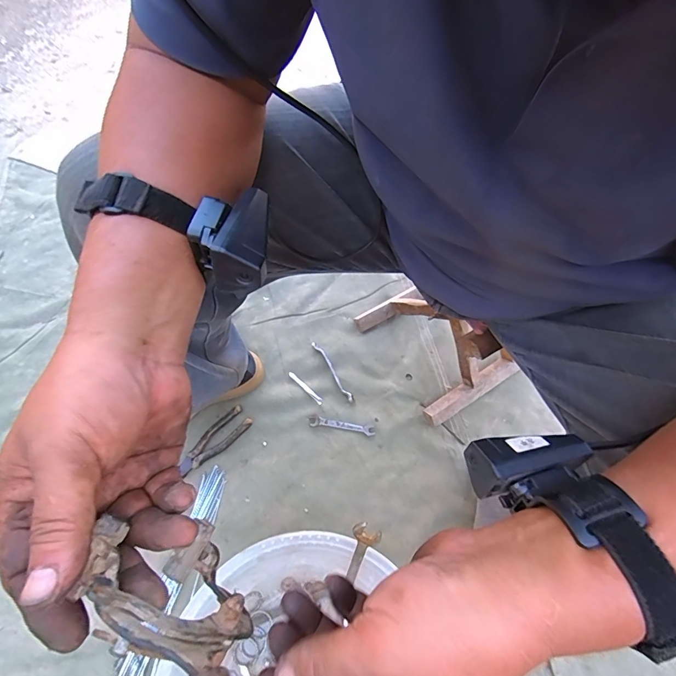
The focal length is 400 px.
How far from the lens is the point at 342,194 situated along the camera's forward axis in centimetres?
37.1

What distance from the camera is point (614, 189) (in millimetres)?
169

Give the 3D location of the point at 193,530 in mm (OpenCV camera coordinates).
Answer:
(-67, 89, 184)

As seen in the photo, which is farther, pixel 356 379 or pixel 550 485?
pixel 356 379

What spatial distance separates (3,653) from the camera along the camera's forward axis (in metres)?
0.54

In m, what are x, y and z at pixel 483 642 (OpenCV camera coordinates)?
(0.061, 0.128, 0.166)

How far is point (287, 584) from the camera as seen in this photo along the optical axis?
0.59 m

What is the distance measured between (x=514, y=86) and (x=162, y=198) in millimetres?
192

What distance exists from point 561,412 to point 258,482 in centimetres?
47.4

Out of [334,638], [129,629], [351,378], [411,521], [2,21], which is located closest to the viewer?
[129,629]

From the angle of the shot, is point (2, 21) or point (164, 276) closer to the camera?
point (164, 276)

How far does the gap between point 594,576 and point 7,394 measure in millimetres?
871

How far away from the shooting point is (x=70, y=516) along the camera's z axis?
0.17 meters

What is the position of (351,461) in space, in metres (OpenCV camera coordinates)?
(0.023, 0.215, 0.690)

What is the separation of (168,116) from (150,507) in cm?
22.5

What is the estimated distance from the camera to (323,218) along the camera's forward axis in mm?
376

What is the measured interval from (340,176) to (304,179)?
36 millimetres

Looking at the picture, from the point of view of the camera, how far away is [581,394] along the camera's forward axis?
332 millimetres

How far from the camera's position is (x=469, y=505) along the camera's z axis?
66.4cm

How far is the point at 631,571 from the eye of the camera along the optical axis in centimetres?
17.3

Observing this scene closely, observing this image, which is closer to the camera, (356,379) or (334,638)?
(334,638)

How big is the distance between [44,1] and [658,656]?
6.426 ft

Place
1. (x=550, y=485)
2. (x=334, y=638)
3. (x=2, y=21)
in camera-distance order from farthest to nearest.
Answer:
(x=2, y=21) > (x=550, y=485) > (x=334, y=638)
